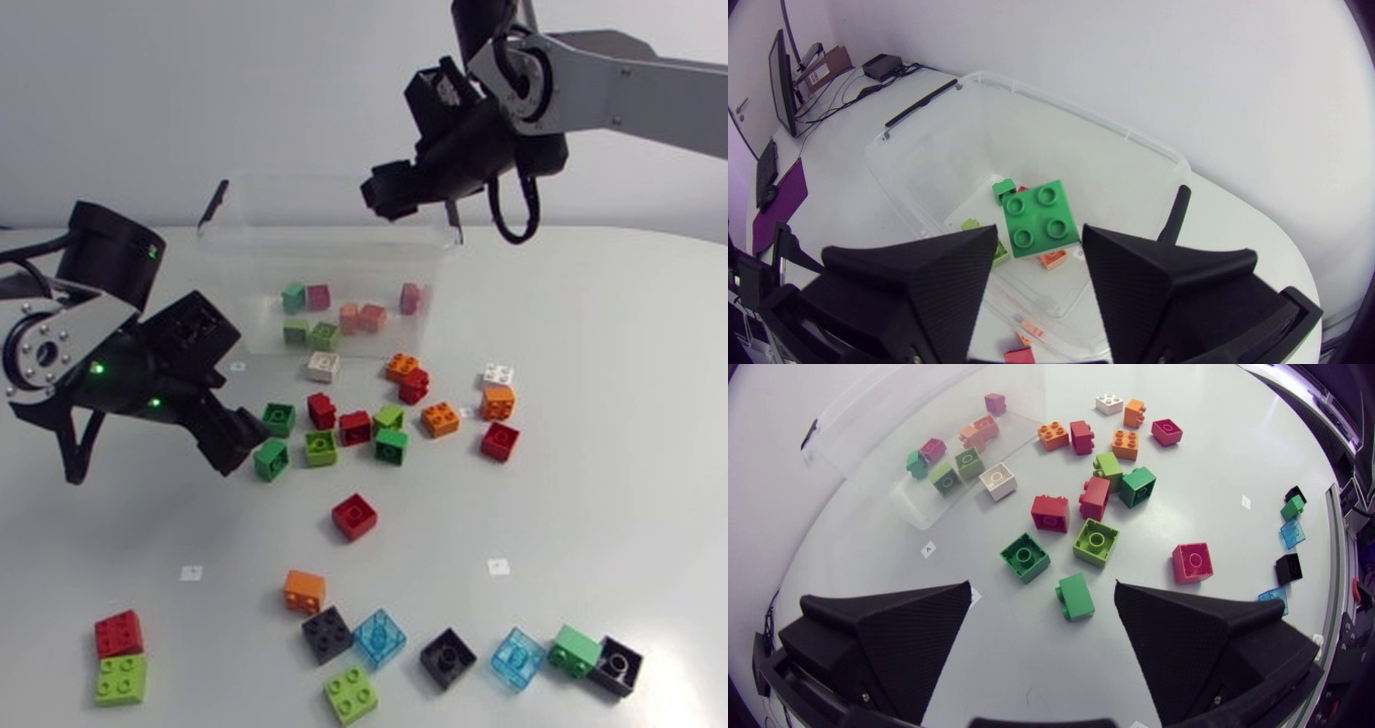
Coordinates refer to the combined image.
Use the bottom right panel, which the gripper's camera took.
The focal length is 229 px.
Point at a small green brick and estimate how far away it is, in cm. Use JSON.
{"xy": [1075, 596], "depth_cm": 16.4}
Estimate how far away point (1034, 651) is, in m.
0.176
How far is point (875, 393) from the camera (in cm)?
10.9
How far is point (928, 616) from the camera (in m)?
0.065
